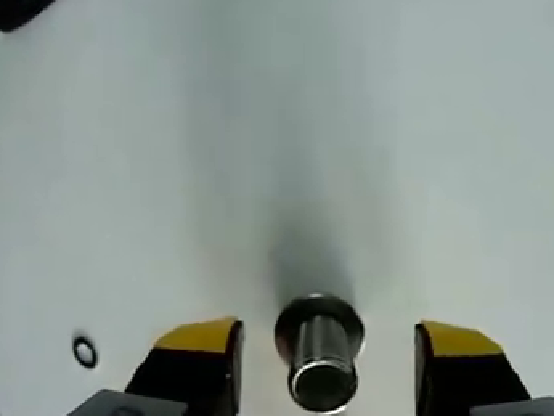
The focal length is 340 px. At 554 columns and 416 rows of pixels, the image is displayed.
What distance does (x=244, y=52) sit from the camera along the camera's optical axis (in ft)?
0.526

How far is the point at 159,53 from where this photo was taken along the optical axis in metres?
0.167

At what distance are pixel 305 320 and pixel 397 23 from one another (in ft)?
0.497

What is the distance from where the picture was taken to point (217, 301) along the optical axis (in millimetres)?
151

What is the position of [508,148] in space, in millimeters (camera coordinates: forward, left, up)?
(141, -115, 28)

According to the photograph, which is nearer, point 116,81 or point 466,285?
point 466,285

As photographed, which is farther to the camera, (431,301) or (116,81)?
(116,81)

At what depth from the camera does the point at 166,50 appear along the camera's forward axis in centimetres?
16.6

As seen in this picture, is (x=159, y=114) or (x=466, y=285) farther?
(x=159, y=114)

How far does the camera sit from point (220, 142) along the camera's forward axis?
0.157 metres

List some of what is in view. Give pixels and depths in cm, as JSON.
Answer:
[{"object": "large upright bolt", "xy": [320, 357], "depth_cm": 8.2}]

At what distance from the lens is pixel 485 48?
0.146 metres

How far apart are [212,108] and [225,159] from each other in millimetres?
27

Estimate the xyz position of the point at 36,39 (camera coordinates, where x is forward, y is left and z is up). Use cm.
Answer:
(18.4, 18.4, 11.7)

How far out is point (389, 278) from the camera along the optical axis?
0.143 metres

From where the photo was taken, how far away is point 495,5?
5.80 inches

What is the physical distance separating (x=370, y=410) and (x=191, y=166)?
0.470 ft

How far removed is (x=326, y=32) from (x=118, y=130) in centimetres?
12.1
